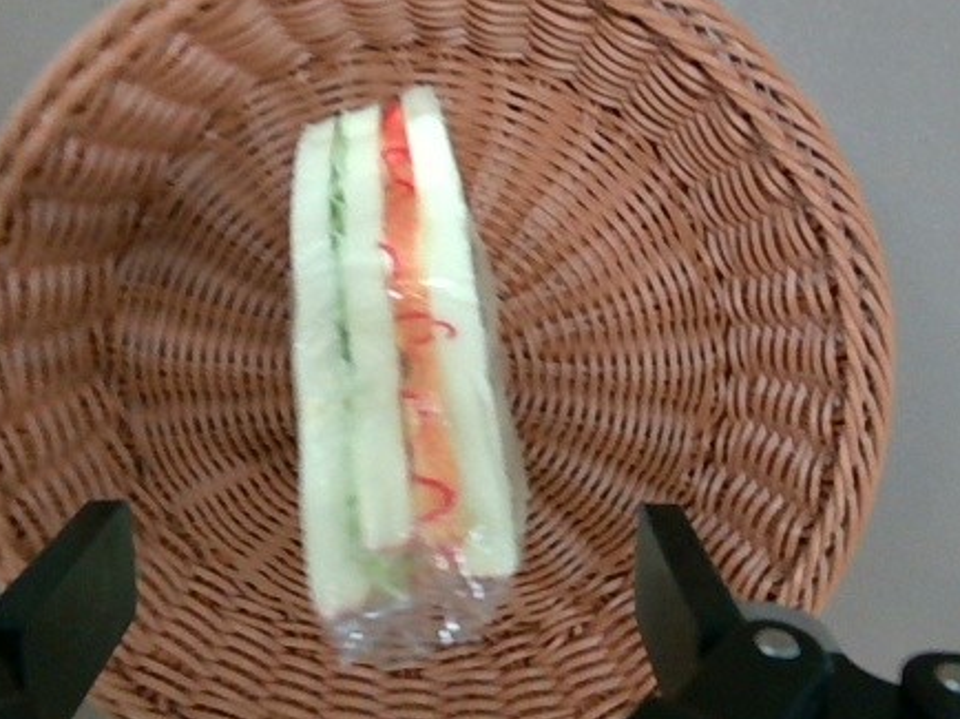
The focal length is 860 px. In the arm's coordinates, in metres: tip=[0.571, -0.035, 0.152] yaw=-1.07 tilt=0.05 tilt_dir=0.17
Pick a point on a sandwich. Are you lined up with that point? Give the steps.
Sandwich: pixel (399, 361)
Going straight down, the gripper lands at: (399, 444)
Offset right in the picture ≈ -0.001 m
Offset up in the picture ≈ 0.015 m
Picture right, in the arm's axes = (cos(yaw), sin(yaw)) = (cos(-1.07), sin(-1.07)) = (0.480, -0.877)
Picture up, in the arm's axes = (-sin(yaw), cos(yaw)) = (0.877, 0.480)
Move = offset right × picture right + offset up × picture up = -0.001 × (0.480, -0.877) + 0.015 × (0.877, 0.480) = (0.013, 0.008) m
Target = tip + move = (0.571, -0.035) + (0.013, 0.008) = (0.584, -0.027) m
Distance to move = √(0.013² + 0.008²) = 0.015 m
Lined up (within 0.02 m)? 0.015 < 0.02, so yes
